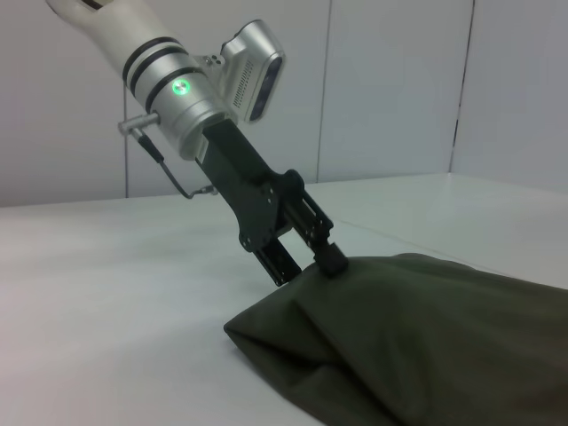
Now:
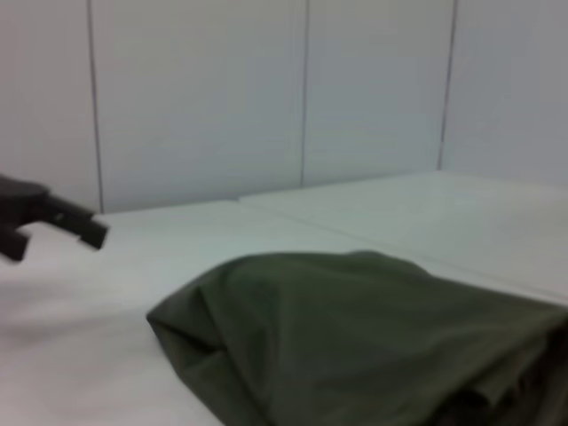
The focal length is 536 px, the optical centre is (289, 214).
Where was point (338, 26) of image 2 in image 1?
[360, 28]
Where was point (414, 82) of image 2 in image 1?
[430, 85]
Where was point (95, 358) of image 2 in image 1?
[140, 324]
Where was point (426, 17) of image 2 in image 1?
[445, 22]
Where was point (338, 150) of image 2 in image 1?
[354, 148]
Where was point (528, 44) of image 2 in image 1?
[543, 53]
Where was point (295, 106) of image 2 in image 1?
[314, 103]
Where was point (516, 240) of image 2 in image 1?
[525, 240]
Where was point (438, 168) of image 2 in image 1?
[449, 169]
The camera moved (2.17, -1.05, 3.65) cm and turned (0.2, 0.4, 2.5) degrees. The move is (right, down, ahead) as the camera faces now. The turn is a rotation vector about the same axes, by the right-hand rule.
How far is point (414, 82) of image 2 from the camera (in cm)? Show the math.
Same point in image 1: (430, 85)
Lens distortion: small
With the camera's turn undone = (430, 85) rotated by (-0.2, -0.4, -2.5) degrees = (420, 81)
Shift in x = 420 - 414 = 6 px, too small to triangulate
Depth by eye ≈ 120.3 cm
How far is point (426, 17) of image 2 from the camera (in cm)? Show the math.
Same point in image 1: (445, 22)
Lens distortion: small
With the camera's turn undone = (445, 22) rotated by (-0.2, -0.4, -2.5) degrees = (432, 18)
Shift in x = 432 - 426 = 6 px, too small to triangulate
Depth by eye ≈ 117.8 cm
